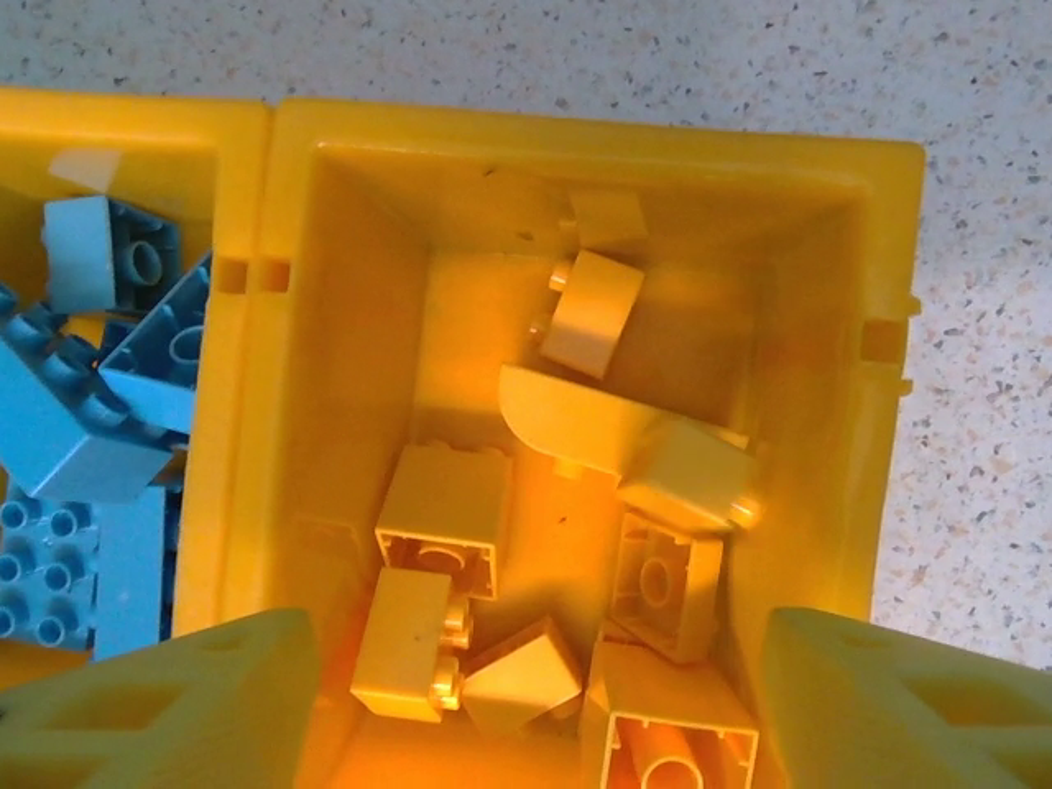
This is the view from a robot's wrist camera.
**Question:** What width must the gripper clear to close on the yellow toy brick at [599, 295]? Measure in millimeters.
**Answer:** 19 mm

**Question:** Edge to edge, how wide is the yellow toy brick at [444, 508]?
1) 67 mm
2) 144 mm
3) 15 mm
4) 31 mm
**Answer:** 4)

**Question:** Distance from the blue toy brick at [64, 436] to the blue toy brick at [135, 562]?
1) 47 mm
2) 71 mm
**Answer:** 1)

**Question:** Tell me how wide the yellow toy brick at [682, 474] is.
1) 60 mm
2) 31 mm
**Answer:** 2)

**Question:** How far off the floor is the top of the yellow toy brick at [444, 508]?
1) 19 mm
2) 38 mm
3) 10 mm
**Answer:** 2)

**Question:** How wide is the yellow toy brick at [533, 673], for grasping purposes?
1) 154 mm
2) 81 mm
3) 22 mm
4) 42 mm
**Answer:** 3)

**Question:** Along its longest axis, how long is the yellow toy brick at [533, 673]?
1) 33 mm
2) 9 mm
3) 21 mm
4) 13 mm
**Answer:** 1)

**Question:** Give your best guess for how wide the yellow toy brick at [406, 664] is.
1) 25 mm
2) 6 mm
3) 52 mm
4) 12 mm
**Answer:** 1)

